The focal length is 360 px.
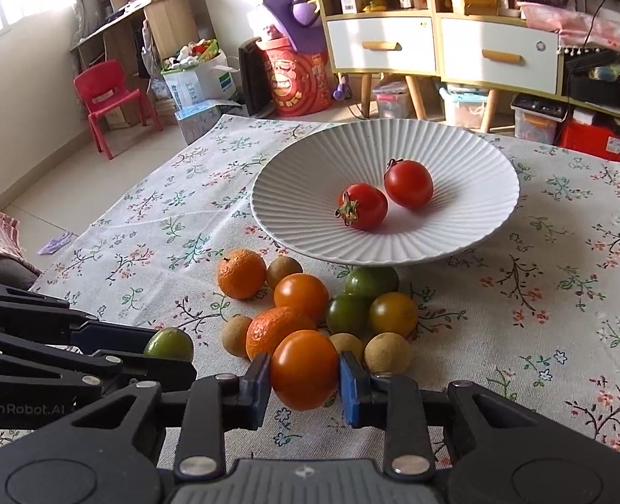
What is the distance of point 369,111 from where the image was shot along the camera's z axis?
1.280 meters

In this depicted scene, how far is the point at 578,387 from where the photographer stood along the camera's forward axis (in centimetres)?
15.0

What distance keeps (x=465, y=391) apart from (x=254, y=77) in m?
1.481

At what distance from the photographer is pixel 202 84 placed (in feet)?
4.739

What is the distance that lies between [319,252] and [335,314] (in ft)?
0.124

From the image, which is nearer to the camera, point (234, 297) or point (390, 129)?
point (234, 297)

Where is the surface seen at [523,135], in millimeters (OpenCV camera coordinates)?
(699, -393, 988)

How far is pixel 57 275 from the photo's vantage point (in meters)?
0.336

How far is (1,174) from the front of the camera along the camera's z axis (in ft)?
5.256

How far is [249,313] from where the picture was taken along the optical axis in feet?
0.799

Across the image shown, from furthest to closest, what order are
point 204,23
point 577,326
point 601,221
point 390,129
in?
point 204,23 → point 390,129 → point 601,221 → point 577,326

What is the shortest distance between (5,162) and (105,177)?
1.025m

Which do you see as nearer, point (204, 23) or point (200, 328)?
point (200, 328)

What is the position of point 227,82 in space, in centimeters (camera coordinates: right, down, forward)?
(-37.9, -80.3, 153.1)

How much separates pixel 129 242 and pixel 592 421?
0.416 meters

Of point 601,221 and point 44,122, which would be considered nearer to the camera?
point 601,221

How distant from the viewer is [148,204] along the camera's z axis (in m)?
0.401

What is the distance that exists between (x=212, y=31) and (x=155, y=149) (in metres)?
0.712

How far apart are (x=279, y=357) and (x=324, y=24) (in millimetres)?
1225

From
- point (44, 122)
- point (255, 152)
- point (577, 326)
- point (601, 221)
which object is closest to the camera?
point (577, 326)

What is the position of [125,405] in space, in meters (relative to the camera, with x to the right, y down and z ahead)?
(-0.045, 0.037, 0.073)

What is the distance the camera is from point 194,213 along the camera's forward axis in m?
0.355

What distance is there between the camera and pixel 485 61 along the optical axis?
876 mm
